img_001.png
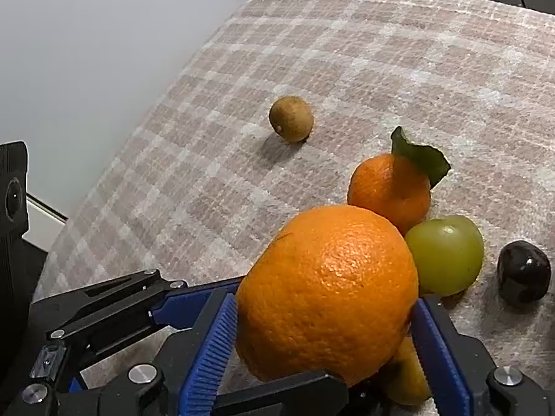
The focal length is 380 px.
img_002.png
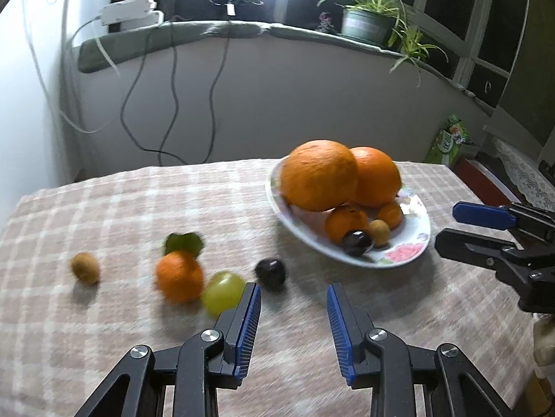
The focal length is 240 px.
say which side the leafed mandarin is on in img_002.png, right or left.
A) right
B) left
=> B) left
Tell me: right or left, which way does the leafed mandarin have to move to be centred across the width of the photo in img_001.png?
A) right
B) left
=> B) left
